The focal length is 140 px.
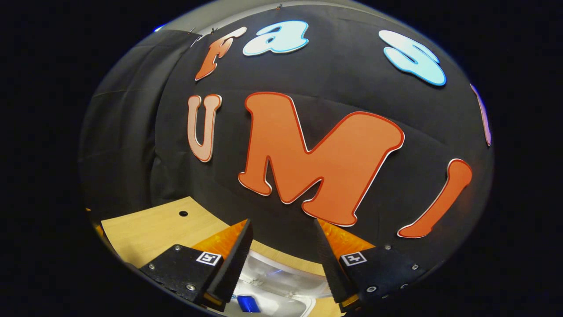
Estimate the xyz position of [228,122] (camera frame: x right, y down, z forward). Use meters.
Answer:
(-0.153, -0.131, 0.363)

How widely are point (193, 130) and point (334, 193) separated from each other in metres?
0.578

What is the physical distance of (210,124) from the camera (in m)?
0.410

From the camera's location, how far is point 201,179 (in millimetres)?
558

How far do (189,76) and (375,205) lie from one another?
35.49 inches

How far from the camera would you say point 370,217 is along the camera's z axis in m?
0.243

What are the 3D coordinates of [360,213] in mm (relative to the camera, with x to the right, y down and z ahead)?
(166, 123, 251)

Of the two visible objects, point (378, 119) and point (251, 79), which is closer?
point (378, 119)

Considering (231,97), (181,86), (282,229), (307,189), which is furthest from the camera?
(181,86)

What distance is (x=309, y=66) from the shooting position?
0.221 metres

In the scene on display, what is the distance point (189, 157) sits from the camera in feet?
1.882

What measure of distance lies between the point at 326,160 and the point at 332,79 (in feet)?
0.586

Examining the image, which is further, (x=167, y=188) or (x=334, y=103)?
(x=167, y=188)

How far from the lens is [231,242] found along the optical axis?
0.311ft

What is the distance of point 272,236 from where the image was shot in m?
0.422

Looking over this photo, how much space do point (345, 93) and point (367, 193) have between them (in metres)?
0.217

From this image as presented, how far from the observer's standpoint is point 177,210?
577mm

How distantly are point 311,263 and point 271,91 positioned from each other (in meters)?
0.621

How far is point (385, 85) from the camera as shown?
6.39 inches

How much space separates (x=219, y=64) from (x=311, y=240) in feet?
2.343

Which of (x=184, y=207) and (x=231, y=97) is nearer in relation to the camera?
(x=231, y=97)

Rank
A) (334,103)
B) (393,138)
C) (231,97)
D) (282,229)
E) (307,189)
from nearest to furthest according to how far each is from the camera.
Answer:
1. (393,138)
2. (334,103)
3. (307,189)
4. (231,97)
5. (282,229)

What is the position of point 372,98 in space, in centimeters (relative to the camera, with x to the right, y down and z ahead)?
(15.7, -12.8, 18.6)
